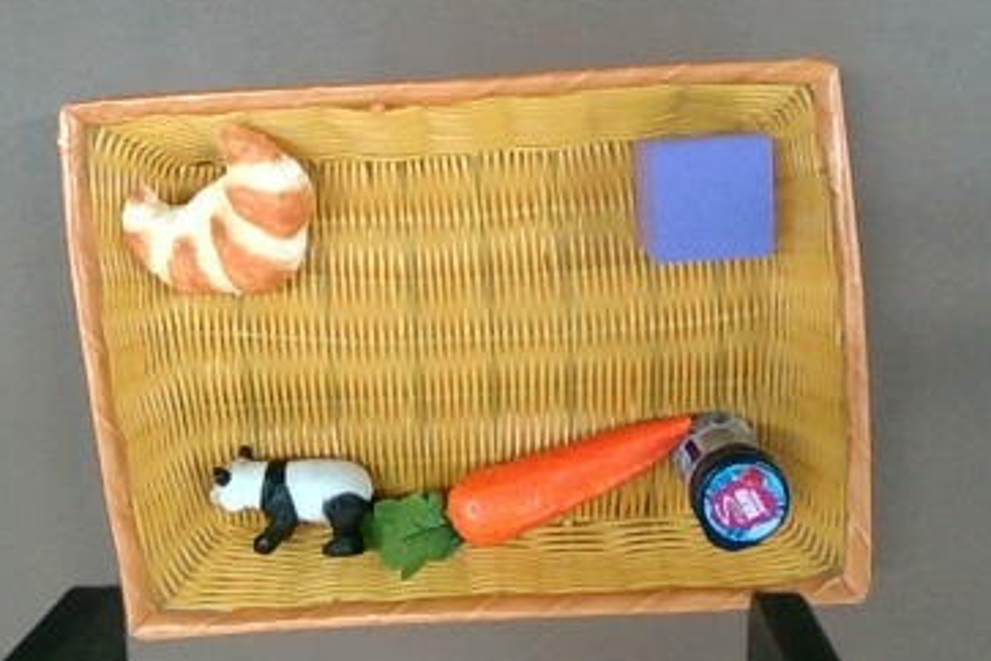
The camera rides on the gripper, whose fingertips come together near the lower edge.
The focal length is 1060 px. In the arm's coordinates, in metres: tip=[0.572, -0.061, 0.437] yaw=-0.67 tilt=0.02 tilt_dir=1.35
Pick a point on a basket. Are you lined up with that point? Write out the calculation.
Basket: at (473, 318)
Where the gripper would land: (492, 309)
Error right in the picture ≈ -0.011 m
Error up in the picture ≈ -0.005 m
Picture right, in the arm's axes = (cos(yaw), sin(yaw)) = (cos(-0.67), sin(-0.67)) = (0.784, -0.621)
Picture up, in the arm's axes = (-sin(yaw), cos(yaw)) = (0.621, 0.784)
Move = error right * picture right + error up * picture up = -0.011 * (0.784, -0.621) + (-0.005) * (0.621, 0.784) = (-0.012, 0.003) m
New position = tip + move = (0.572, -0.061) + (-0.012, 0.003) = (0.560, -0.058) m
Length of the move = sqrt((-0.012)^2 + 0.003^2) = 0.012 m
Lined up (within 0.02 m)? 0.012 < 0.02, so yes
